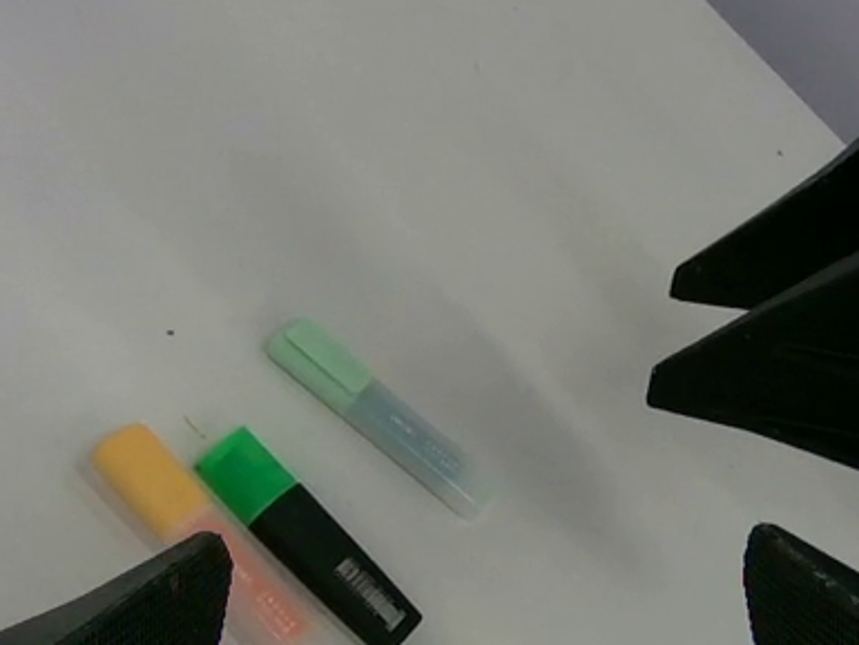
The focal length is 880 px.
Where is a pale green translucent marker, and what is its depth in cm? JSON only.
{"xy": [302, 347], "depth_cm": 37.3}
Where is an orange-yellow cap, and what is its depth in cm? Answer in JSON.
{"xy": [132, 458], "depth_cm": 31.8}
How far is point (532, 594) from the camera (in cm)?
38.1
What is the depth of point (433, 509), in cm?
38.1
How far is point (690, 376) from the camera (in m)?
0.234
